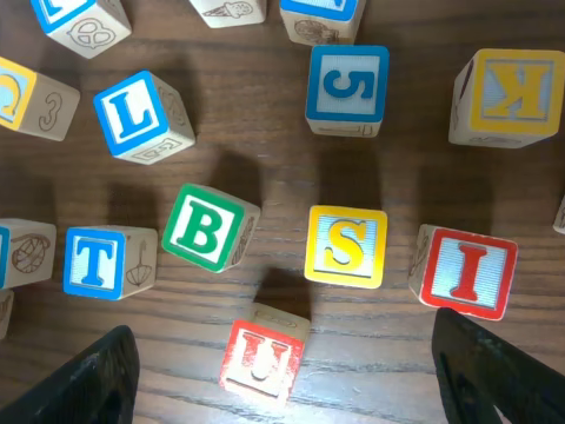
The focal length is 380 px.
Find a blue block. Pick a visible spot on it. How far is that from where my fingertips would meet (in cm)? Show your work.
Where the fingertips would meet: at (272, 350), depth ≈ 9.5 cm
Blue block: at (94, 245), depth ≈ 17.0 cm
Ahead = object depth - fingertip depth = 17.0 - 9.5 = 7.5 cm
Right of the fingertips ≈ -7.9 cm
Down from the fingertips ≈ -1.9 cm
Distance = sqrt(ahead^2 + right^2 + down^2) = sqrt(7.5^2 + (-7.9)^2 + (-1.9)^2) = 11.1 cm
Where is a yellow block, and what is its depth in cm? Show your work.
Location: (345, 249)
Opposite edges: (308, 243), (384, 250)
Apparent size = sqrt((384 - 308)^2 + (250 - 243)^2) = 76 px
Actual size ≈ 2.9 cm
Depth = focal length * actual size / apparent size = 380 * 2.9 / 76 = 14.5 cm
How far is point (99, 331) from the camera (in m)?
0.203
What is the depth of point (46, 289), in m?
0.210
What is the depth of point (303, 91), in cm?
18.3
